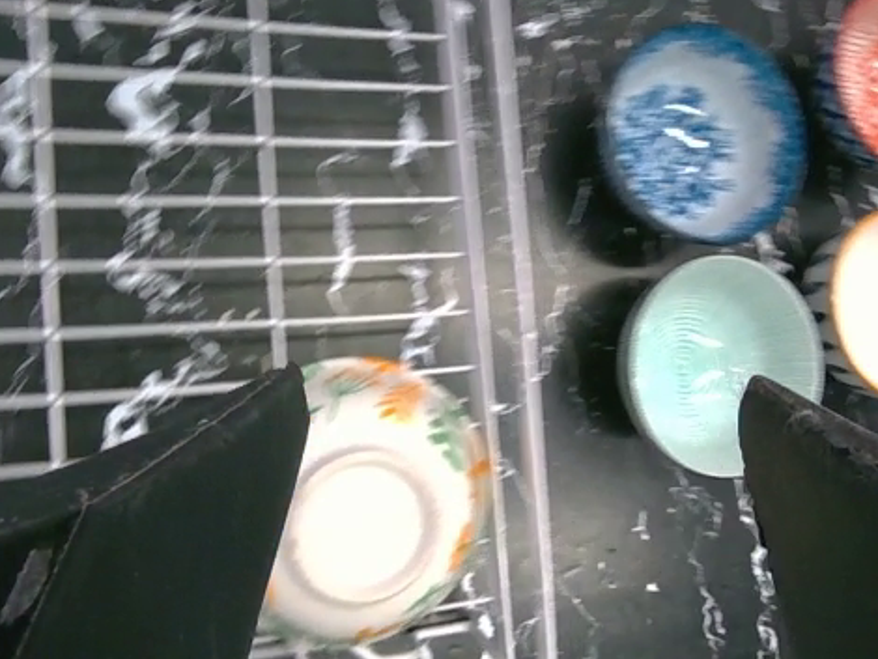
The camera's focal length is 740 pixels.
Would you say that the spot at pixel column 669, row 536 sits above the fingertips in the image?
No.

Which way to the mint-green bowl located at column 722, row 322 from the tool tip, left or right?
Pretty sure it's right.

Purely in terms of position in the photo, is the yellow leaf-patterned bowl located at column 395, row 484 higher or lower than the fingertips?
The yellow leaf-patterned bowl located at column 395, row 484 is lower in the photo.

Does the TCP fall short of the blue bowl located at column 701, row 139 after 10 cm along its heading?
yes

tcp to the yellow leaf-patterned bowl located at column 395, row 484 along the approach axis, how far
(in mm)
The yellow leaf-patterned bowl located at column 395, row 484 is 38 mm ahead.

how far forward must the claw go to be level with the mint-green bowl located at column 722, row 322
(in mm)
The mint-green bowl located at column 722, row 322: 164 mm.

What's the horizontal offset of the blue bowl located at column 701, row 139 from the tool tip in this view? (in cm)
It's 10.0 cm right.

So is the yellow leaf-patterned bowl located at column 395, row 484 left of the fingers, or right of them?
Left, judging by the image.

